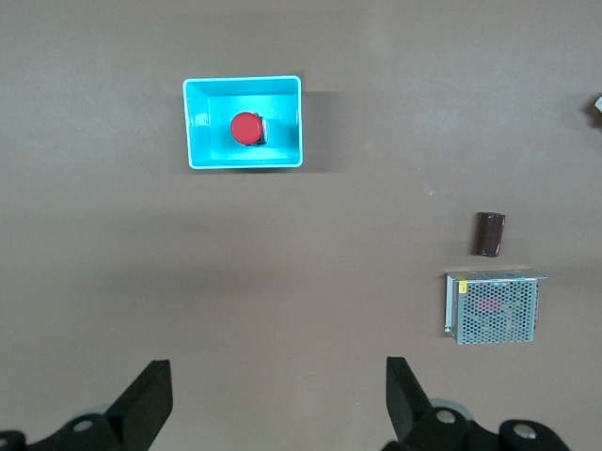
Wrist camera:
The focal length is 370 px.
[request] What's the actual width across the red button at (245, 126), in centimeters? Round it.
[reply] 4 centimeters.
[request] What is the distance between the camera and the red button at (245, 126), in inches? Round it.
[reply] 17 inches.
